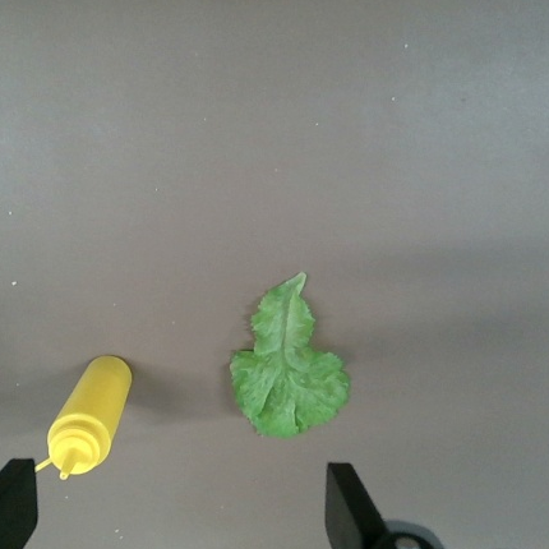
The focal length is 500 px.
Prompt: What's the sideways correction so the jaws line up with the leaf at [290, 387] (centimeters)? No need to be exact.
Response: 9 cm right, more or less.

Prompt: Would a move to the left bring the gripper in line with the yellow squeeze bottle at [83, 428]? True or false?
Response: true

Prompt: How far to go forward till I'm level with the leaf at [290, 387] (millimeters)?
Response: About 327 mm.

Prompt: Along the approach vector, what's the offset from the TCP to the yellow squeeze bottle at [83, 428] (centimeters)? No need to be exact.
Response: 19 cm forward.

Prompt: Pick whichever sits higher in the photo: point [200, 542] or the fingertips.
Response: The fingertips are higher in the photo.

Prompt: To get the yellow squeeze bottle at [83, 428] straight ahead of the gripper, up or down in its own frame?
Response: You'd move down.

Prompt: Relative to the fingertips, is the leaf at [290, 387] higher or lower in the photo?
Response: The leaf at [290, 387] is higher in the photo.

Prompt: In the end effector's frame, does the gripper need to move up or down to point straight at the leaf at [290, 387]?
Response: Go down.

